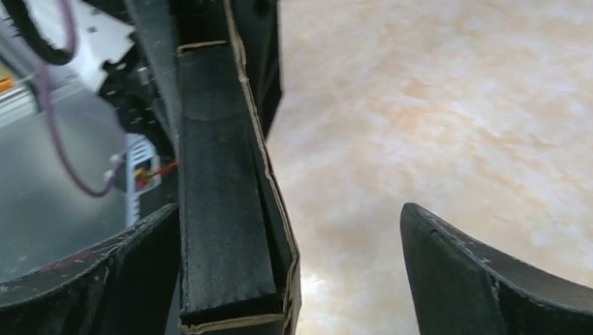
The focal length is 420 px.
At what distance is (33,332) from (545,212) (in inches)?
15.26

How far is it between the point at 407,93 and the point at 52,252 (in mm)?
467

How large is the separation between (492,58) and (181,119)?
439 mm

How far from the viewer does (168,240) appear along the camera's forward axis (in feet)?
0.41

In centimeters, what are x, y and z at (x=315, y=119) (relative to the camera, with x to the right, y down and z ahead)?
(2.3, -5.9, 51.2)

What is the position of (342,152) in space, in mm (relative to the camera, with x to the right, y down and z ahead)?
(51, -17, 468)

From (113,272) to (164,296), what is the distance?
0.116 feet

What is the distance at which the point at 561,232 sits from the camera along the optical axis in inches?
13.45

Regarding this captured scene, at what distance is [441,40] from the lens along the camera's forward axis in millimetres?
524

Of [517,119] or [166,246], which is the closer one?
[166,246]

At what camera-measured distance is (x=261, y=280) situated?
10.0 cm

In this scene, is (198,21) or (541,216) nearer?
(198,21)

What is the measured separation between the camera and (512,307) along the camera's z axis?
0.07m

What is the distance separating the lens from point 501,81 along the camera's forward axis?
17.90 inches

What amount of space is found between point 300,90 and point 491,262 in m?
0.48

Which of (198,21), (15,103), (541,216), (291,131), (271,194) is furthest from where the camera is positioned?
(15,103)

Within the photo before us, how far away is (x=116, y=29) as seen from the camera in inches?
16.65

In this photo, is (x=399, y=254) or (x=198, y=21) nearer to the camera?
(x=198, y=21)

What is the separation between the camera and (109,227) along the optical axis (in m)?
0.51

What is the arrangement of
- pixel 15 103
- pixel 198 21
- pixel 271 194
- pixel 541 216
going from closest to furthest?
pixel 271 194 < pixel 198 21 < pixel 541 216 < pixel 15 103

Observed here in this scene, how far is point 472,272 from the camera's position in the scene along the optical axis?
0.286ft

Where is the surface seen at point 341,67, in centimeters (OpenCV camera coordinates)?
(6.0, -13.4, 55.4)

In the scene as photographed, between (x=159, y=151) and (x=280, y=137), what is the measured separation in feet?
0.50
